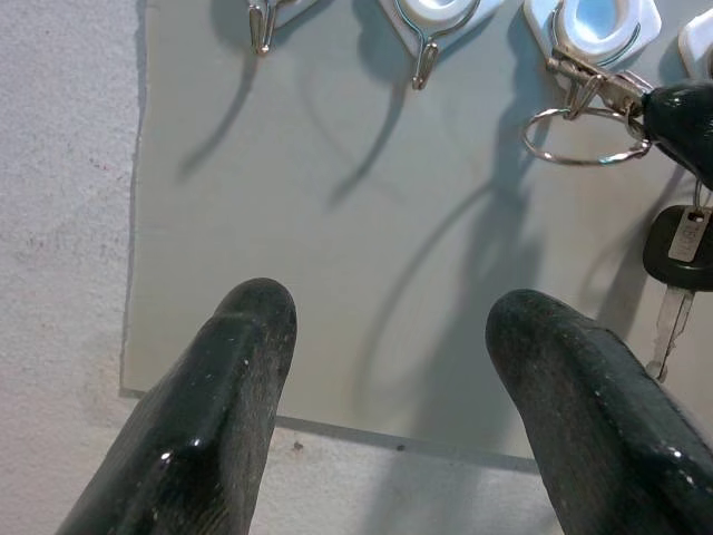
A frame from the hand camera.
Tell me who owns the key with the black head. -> The photo can't show who owns the key.
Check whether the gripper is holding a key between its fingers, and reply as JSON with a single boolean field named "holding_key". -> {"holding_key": false}
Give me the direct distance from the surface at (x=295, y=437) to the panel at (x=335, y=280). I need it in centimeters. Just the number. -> 8.9
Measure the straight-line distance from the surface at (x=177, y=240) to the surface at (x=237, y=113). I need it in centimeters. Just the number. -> 6.4
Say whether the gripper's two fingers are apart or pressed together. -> The gripper's two fingers are apart.
